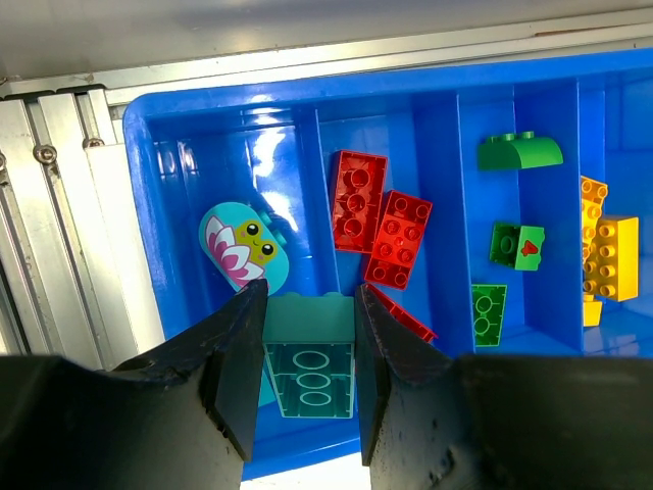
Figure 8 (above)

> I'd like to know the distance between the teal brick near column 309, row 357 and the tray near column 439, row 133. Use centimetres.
~17.0 centimetres
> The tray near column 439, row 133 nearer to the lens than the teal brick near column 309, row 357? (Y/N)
N
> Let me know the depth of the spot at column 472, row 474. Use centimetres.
About 3.8 centimetres.
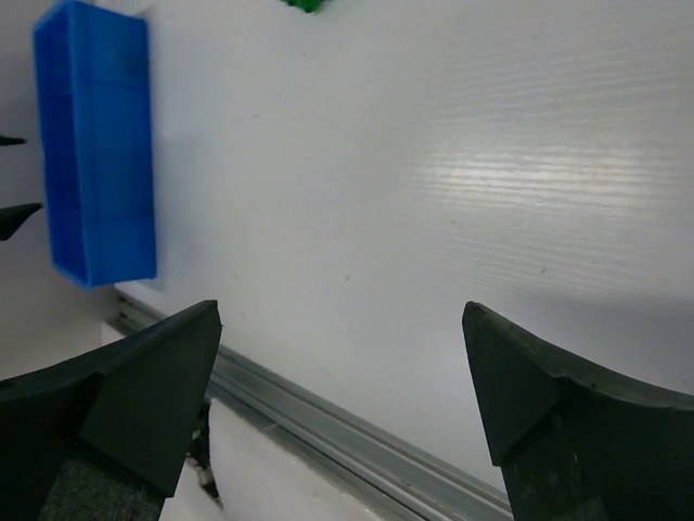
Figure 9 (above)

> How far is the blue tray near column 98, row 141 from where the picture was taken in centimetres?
Its depth is about 50.5 centimetres.
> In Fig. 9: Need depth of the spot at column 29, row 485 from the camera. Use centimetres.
Depth: 6.6 centimetres.
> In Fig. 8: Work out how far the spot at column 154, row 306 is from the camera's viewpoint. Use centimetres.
Close to 26.9 centimetres.
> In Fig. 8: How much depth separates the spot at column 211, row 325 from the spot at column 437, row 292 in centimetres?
The gap is 18.9 centimetres.
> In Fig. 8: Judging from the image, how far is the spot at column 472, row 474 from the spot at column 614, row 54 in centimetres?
Somewhere around 26.4 centimetres.
